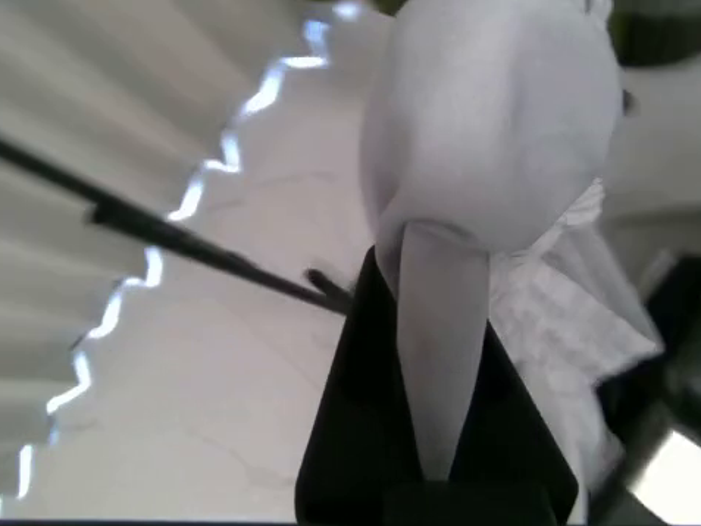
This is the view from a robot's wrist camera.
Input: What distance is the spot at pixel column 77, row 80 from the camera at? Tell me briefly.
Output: Approximately 1.06 m.
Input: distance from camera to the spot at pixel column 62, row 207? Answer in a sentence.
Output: It's 1.21 m away.
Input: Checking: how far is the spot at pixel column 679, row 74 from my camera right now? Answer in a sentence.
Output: It's about 1.02 m away.
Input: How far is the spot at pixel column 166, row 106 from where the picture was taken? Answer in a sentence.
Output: It's roughly 1.25 m from the lens.
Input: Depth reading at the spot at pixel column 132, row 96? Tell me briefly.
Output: About 1.16 m.
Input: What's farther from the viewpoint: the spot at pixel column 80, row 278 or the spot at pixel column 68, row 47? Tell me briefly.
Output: Looks like the spot at pixel column 80, row 278.
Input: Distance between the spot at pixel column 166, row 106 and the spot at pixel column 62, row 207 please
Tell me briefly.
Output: Around 0.37 m, point to point.
